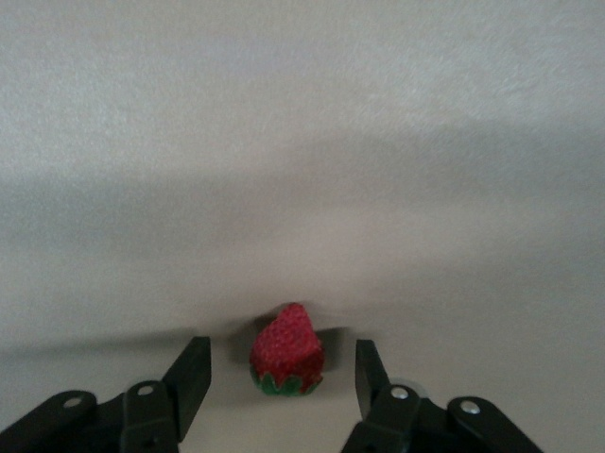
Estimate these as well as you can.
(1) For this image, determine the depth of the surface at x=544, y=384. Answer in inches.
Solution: About 6.7 in.
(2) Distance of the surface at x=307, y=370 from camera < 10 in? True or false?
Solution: True.
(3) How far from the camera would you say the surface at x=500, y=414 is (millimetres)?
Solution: About 102 mm.
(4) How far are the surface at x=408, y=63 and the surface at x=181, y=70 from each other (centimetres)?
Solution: About 8.5 cm.
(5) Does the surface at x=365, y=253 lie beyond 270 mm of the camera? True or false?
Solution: False.
